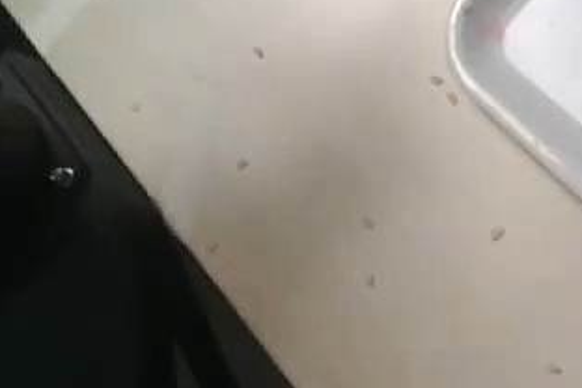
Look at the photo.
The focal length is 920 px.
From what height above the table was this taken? 30.1 centimetres
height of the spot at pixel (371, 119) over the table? 0.0 centimetres
